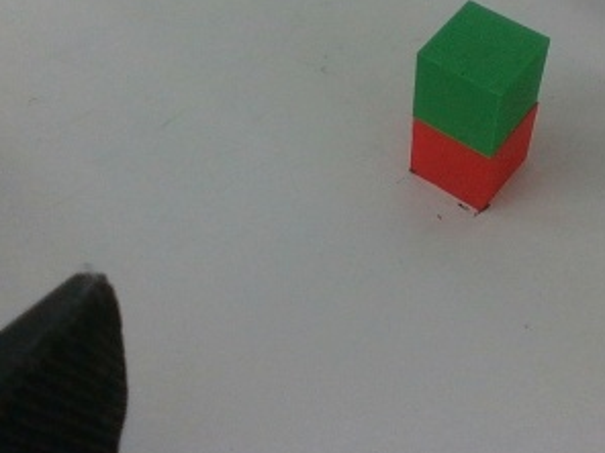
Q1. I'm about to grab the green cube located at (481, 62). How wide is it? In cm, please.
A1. 6.7 centimeters

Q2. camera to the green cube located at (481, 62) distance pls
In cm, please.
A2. 45.9 centimeters

